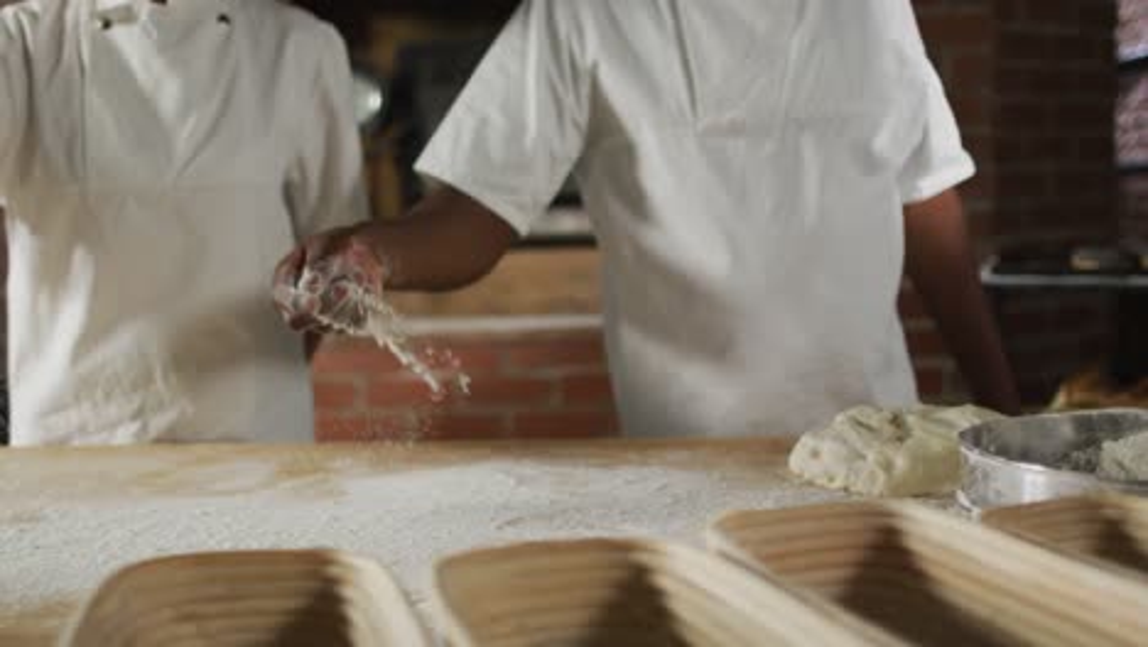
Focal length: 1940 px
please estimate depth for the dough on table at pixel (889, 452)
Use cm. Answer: 243.5 cm
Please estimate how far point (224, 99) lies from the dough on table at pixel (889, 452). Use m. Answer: 1.266 m
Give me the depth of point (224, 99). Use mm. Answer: 3087 mm
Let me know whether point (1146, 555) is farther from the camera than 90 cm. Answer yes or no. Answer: yes
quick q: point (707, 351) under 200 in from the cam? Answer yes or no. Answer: yes
